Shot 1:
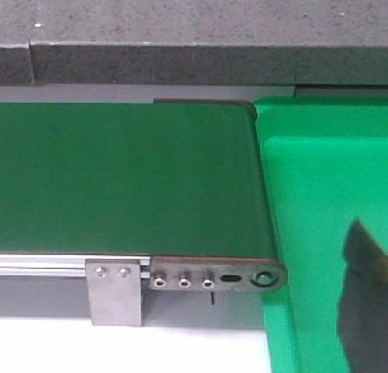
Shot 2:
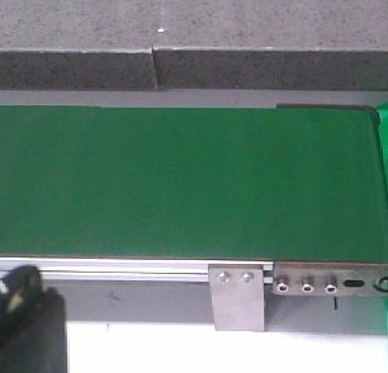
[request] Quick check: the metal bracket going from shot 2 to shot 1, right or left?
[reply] left
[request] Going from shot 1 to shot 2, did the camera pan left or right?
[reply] left
